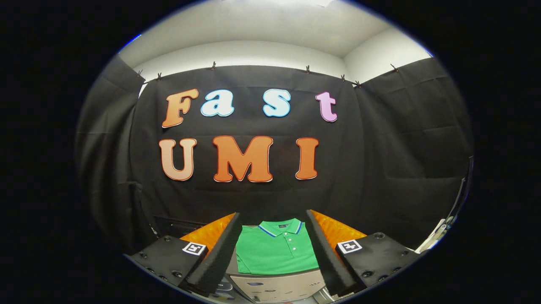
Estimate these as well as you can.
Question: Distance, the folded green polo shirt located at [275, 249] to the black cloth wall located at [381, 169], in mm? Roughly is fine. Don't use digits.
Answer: one thousand twenty-five millimetres

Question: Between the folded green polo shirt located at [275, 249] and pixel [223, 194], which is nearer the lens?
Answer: the folded green polo shirt located at [275, 249]

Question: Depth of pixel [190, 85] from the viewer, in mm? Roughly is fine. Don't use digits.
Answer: eight hundred twenty-three millimetres

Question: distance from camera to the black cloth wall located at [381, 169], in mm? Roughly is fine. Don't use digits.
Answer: eight hundred seventy millimetres

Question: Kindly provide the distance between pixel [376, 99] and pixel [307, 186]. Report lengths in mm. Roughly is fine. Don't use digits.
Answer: one thousand eighty-six millimetres

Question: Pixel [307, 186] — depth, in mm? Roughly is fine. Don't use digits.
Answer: nine hundred forty millimetres

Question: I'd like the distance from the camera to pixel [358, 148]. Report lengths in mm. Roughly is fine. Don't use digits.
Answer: one thousand twenty-three millimetres

